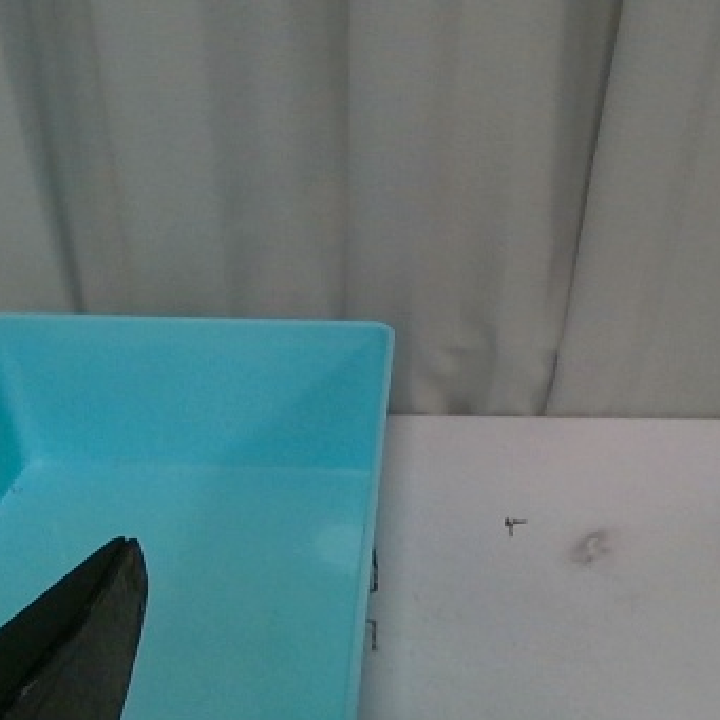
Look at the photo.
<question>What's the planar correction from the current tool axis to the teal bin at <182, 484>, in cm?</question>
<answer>13.6 centimeters left, 24.5 centimeters down</answer>
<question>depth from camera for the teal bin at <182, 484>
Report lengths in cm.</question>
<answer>50.7 centimeters</answer>
